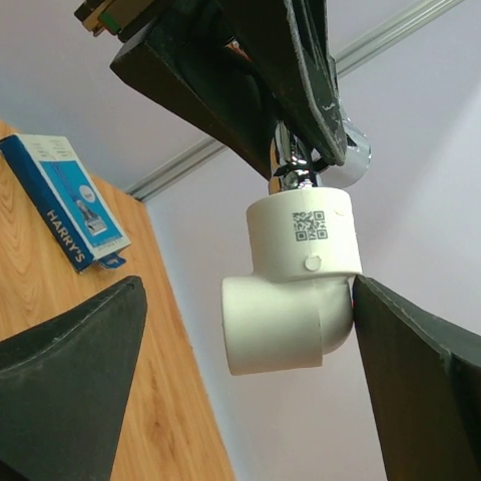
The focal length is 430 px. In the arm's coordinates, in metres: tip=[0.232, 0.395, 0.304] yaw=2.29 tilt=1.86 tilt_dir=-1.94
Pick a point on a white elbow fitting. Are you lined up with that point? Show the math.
White elbow fitting: at (285, 303)
Spot straight below the gripper: (233, 289)
Offset right in the image ≈ 0.007 m
Offset up in the image ≈ -0.014 m
Image right, in the arm's axes = (cos(yaw), sin(yaw)) = (cos(2.29), sin(2.29)) = (-0.659, 0.752)
Image up, in the arm's axes = (-sin(yaw), cos(yaw)) = (-0.752, -0.659)
Move = offset right × image right + offset up × image up = 0.007 × (-0.659, 0.752) + (-0.014) × (-0.752, -0.659) = (0.006, 0.014) m
Goal = tip + move = (0.232, 0.395) + (0.006, 0.014) = (0.238, 0.409) m
Distance to move = √(0.006² + 0.014²) = 0.015 m
Lined up (within 0.02 m)? 0.015 < 0.02, so yes
